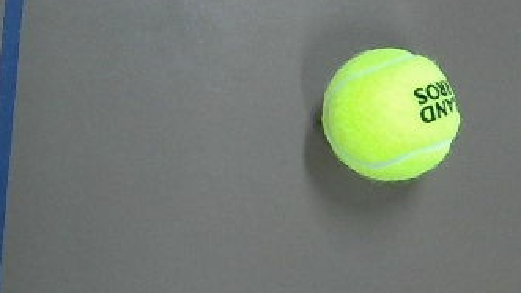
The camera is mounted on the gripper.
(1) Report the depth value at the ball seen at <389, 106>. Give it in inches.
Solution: 13.8
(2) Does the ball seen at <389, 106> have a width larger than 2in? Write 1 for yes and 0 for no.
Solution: 1
